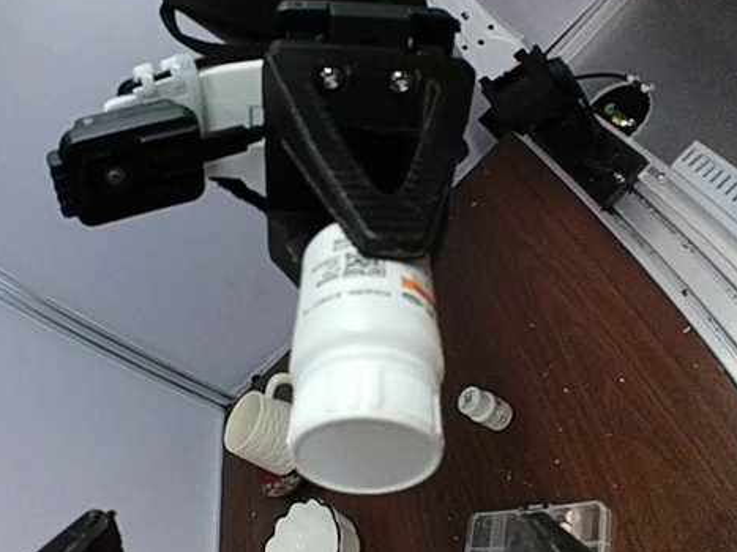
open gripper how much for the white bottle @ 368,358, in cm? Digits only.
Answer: 3.1
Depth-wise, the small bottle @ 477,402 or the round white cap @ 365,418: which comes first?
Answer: round white cap
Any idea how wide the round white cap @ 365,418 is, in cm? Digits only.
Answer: 2.8
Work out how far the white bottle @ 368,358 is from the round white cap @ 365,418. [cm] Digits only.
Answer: 1.2
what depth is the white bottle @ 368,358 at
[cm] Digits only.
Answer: 9.5
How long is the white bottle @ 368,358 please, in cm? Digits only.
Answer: 4.9
